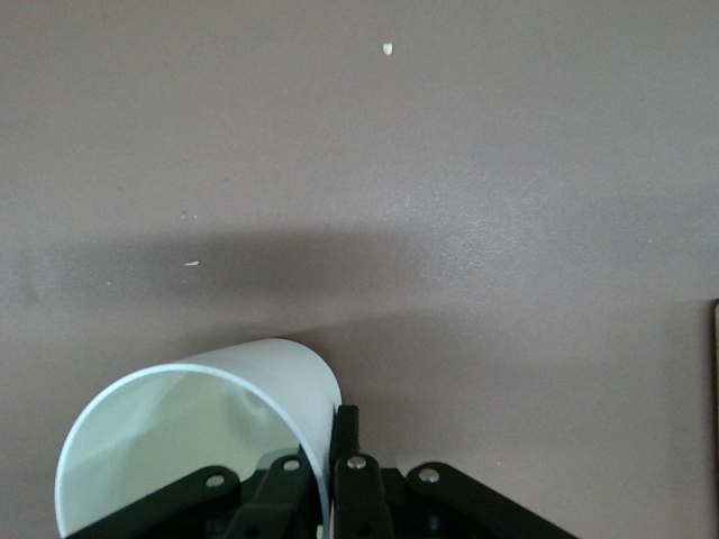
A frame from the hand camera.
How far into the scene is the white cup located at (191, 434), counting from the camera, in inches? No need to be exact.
~7 in
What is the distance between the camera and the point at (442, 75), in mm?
~187 mm
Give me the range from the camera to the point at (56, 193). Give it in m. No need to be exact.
~0.19 m
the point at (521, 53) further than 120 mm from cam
Yes
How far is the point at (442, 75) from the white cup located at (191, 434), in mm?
~185 mm
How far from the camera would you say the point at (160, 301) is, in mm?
~193 mm
